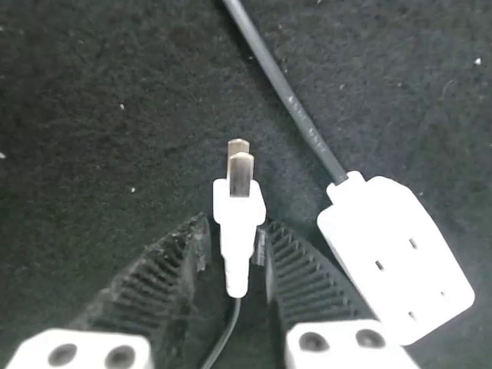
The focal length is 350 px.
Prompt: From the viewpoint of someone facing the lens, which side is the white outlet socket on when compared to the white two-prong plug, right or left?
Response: left

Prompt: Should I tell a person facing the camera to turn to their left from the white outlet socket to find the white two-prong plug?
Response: no

